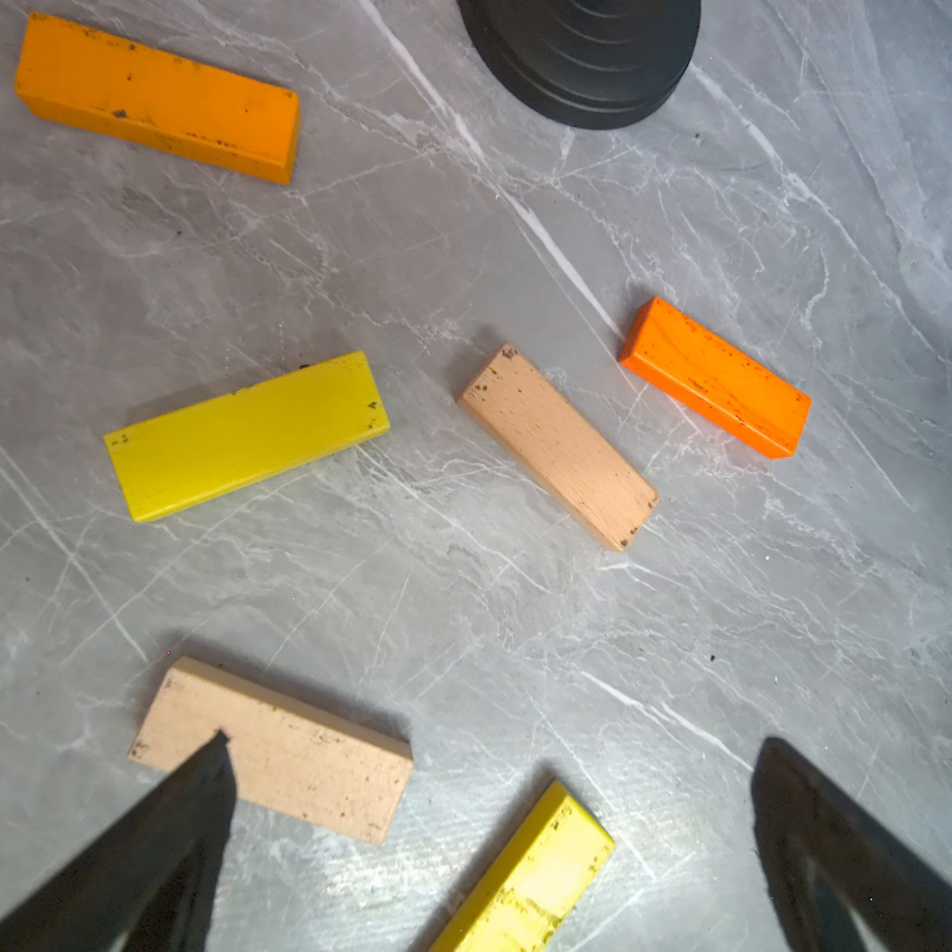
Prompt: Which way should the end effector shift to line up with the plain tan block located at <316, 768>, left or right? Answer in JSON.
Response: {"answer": "left"}

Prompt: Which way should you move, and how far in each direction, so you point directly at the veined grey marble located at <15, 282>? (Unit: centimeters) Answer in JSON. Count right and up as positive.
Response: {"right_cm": -16.8, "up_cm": 5.8}

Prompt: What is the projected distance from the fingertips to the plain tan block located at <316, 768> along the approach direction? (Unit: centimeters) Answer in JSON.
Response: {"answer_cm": 5.7}

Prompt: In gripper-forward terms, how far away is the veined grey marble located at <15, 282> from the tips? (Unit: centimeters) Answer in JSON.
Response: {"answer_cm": 13.0}

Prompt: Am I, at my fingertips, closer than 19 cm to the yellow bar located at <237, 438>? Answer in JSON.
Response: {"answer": true}

